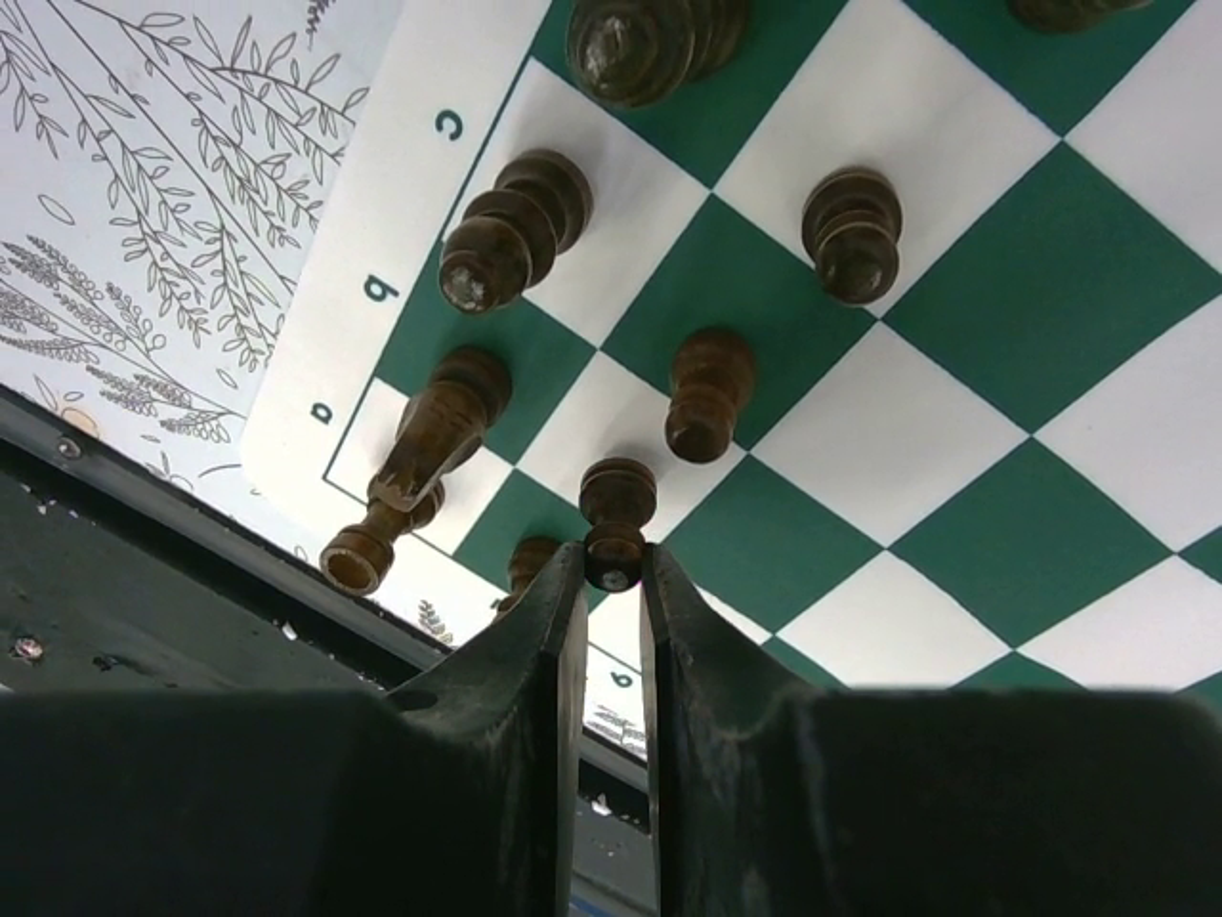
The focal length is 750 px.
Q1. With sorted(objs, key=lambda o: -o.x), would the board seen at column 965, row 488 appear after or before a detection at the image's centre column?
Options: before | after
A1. before

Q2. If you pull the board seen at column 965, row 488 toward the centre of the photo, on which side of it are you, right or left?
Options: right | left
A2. left

